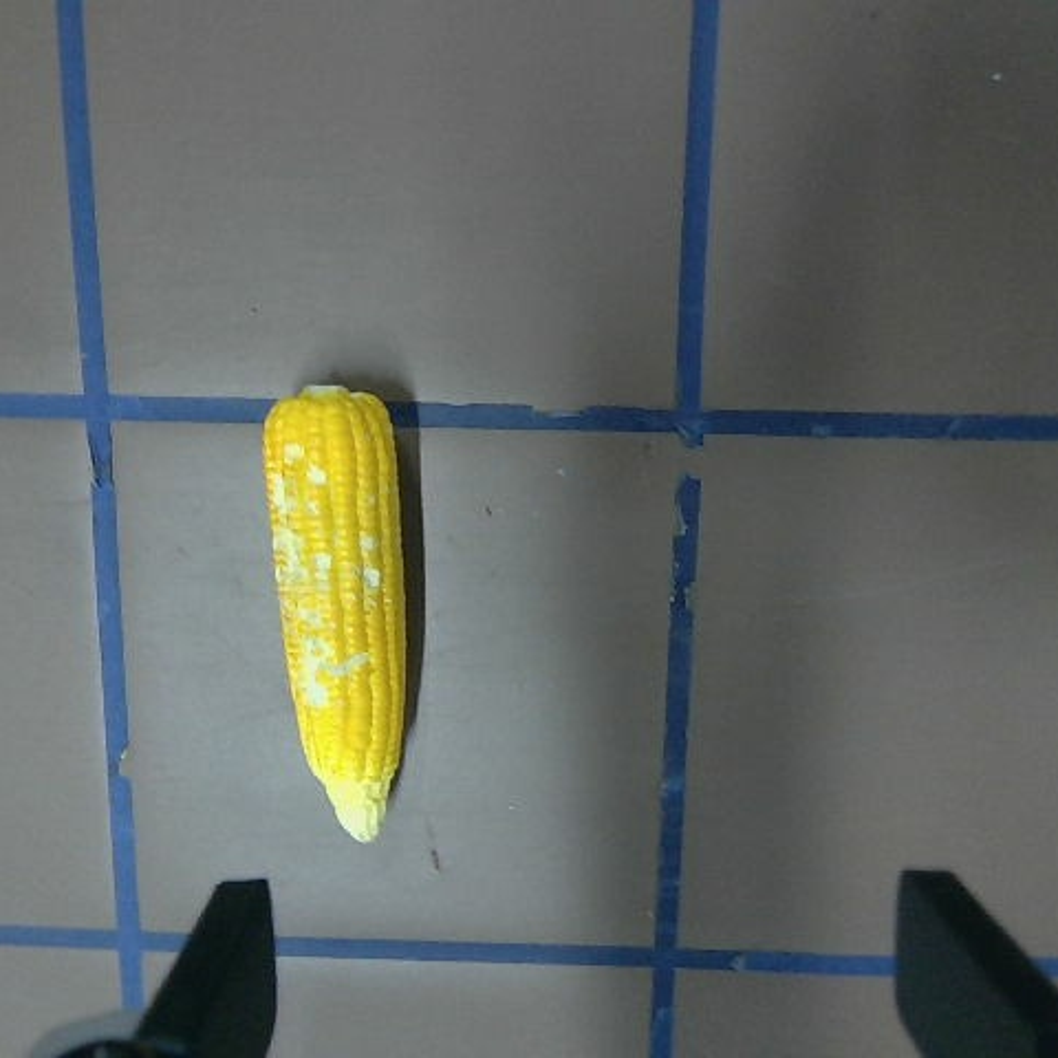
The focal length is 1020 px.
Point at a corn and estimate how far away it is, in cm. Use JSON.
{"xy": [331, 472], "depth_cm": 36.5}
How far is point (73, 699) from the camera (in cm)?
43.7
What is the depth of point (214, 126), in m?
0.390
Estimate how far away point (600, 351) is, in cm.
40.2
